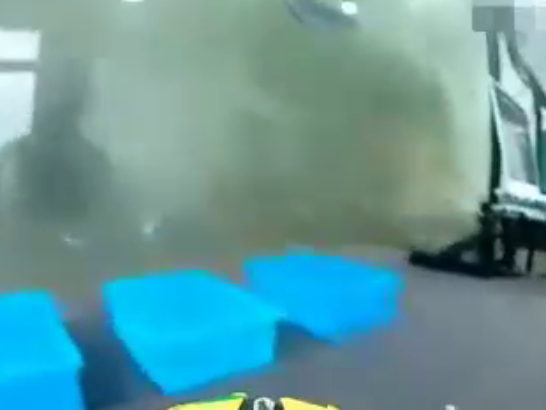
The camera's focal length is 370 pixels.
Between the spot at (9, 233) and the spot at (108, 139), the one lying at greater depth is the spot at (108, 139).
The spot at (296, 120) lies at roughly 70.8 cm from the camera.
The depth of the spot at (55, 226) minus the depth of the spot at (219, 347) comes out to 18.4 cm.
As far as I can tell, the spot at (185, 354) is 25.7 cm from the camera.
The distance between the lens and the spot at (185, 231) is 58.8 cm.
